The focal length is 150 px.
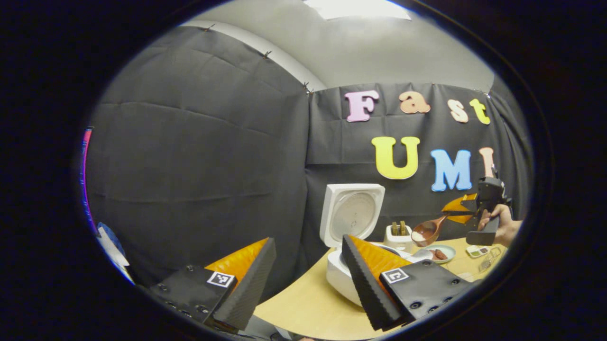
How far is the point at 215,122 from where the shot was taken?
23.66 inches

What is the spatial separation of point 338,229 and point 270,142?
0.720 m

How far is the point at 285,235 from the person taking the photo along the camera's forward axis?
1.006 meters

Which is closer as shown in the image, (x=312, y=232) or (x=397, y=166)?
(x=397, y=166)

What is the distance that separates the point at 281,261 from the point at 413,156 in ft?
4.231

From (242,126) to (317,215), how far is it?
2.940 feet

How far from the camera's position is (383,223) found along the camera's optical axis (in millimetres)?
894

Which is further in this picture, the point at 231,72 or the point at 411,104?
the point at 411,104

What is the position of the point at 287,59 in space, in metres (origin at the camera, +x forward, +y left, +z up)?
(1.889, 0.297, 2.201)

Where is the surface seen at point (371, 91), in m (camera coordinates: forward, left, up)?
(1.089, -0.599, 0.841)

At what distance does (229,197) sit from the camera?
684mm

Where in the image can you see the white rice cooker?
(337, 276)

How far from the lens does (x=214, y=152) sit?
61.2 centimetres

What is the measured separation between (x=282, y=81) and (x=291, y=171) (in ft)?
2.881

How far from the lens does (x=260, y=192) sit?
0.863 meters

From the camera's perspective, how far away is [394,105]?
0.971m

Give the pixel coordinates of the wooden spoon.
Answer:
(425, 231)

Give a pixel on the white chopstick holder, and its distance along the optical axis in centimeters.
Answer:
[399, 240], 51.0 centimeters

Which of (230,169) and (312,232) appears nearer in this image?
(230,169)

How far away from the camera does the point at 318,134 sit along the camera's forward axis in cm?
128.3
